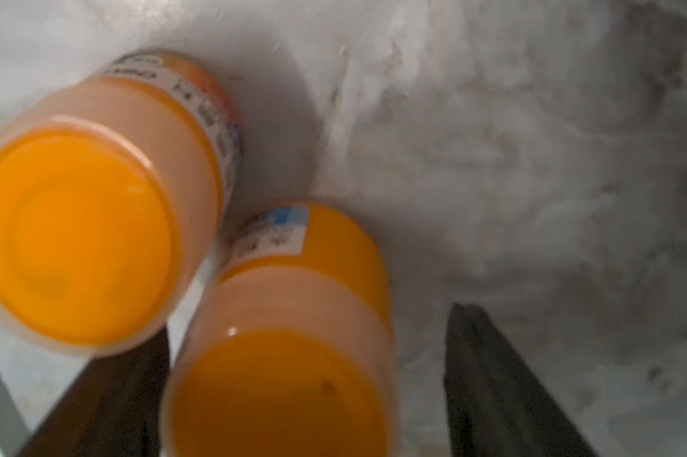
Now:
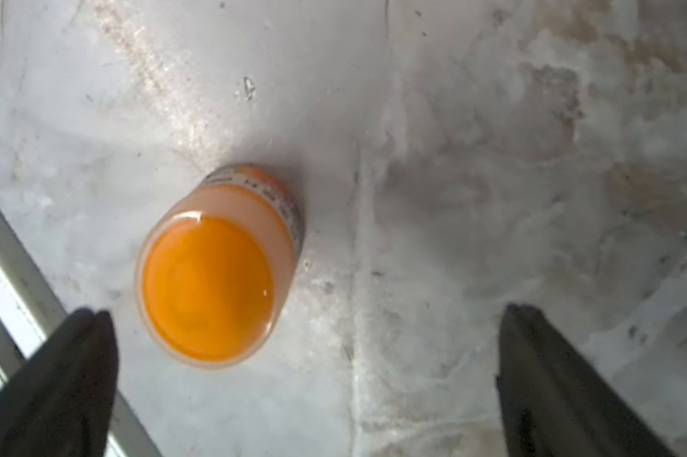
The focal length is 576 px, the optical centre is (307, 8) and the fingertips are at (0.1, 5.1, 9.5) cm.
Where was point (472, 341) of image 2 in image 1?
[439, 338]
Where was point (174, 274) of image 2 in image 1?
[28, 204]
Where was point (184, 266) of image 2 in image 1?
[45, 196]
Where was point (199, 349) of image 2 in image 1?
[43, 321]
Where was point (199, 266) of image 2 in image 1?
[69, 203]
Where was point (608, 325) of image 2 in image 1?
[625, 359]
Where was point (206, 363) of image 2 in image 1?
[56, 335]
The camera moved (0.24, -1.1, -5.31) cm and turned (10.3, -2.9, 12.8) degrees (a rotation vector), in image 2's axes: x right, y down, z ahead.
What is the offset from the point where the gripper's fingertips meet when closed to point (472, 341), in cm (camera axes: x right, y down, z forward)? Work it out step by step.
In image 1: (439, 338)
Lens distortion: small
With the camera's turn undone = (439, 338) rotated by (-10.3, 2.9, -12.8) degrees = (583, 451)
Shift in x = 583 - 472 = 111 px
Pixels from centre = 583 - 307 = 276 px
Depth = (focal length * move right - pixels from centre * move ahead) / shift = (576 * 0.24 - 276 * (-5.31)) / 111 = (138.24 - (-1465.56)) / 111 = 1603.8 / 111 = 14.4 cm
Right of the camera ≈ 4.2 cm
Down from the camera ≈ 7.7 cm
Offset = (right, down, depth) - fingertips = (4.2, 7.7, 14.4) - (0.1, 5.1, 9.5) = (4.1, 2.6, 4.9) cm
Is that point where the fingertips would close? no
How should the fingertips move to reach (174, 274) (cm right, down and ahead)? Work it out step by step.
In image 1: (28, 204)
Lens distortion: small, but non-square pixels can throw off triangulation
Depth by eye ≈ 12.5 cm
Right of the camera ≈ -2.9 cm
Down from the camera ≈ 5.4 cm
Offset = (right, down, depth) - fingertips = (-2.9, 5.4, 12.5) - (0.1, 5.1, 9.5) = (-3.0, 0.3, 3.0) cm
Is that point where the fingertips would close? no
